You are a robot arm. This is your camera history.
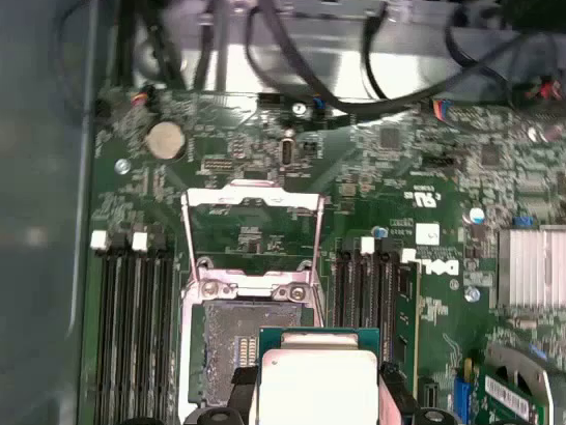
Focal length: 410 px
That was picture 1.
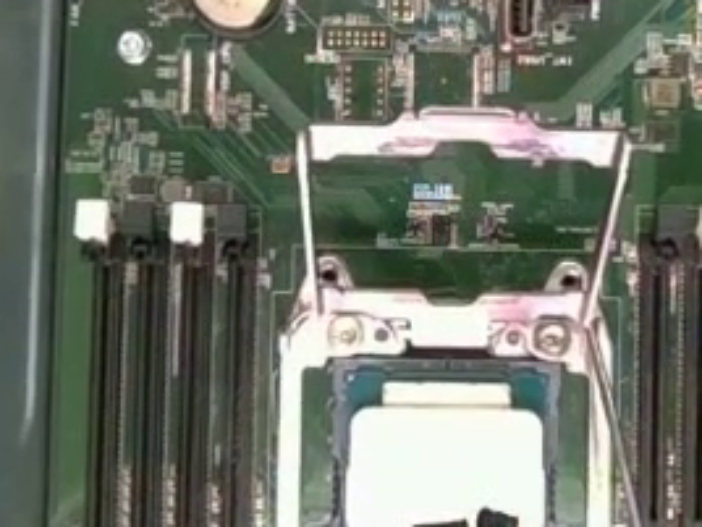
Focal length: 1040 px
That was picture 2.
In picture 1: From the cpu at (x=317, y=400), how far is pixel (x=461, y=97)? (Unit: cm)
About 18.1 cm.

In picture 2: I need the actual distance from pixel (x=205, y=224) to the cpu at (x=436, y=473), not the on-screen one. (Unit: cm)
7.5 cm or so.

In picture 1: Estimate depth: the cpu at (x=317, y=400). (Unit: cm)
It's about 14.2 cm away.

